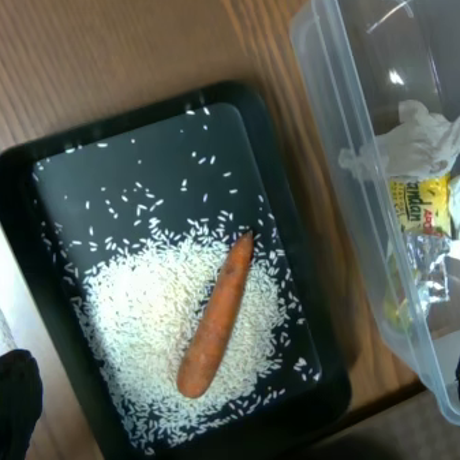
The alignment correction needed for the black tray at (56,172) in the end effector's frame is 136 mm left and 40 mm down.
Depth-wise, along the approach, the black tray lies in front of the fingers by 227 mm.
